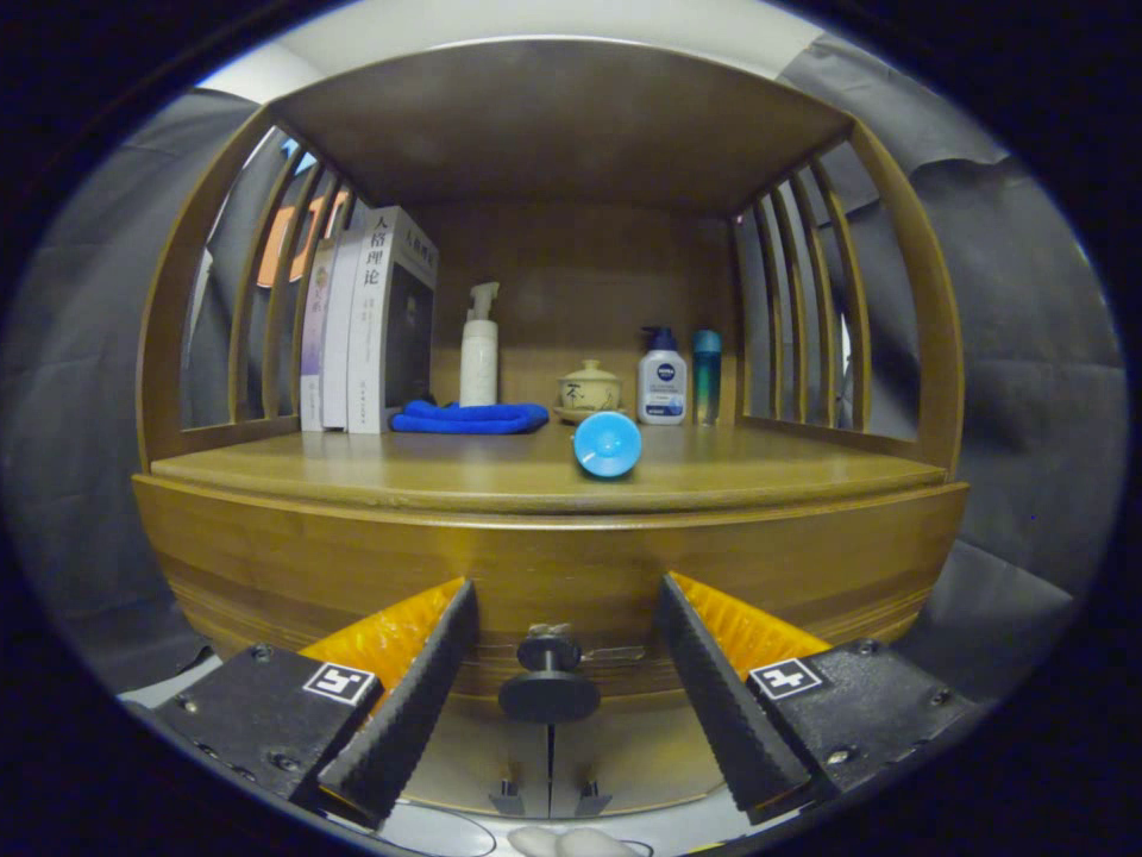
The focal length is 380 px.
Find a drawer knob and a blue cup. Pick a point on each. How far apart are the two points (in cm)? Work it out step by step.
Drawer knob: at (548, 681), depth: about 10.1 cm
Blue cup: at (607, 444), depth: about 17.6 cm
Gap across the image: about 9.1 cm
Depth gap = 17.6 - 10.1 = 7.5 cm
Distance = sqrt(gap across the image^2 + depth gap^2) = sqrt(9.1^2 + 7.5^2) = 11.8 cm
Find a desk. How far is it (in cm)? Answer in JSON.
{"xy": [460, 476], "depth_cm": 17.1}
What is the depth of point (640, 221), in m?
0.48
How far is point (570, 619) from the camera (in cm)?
14.1
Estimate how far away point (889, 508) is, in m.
0.14
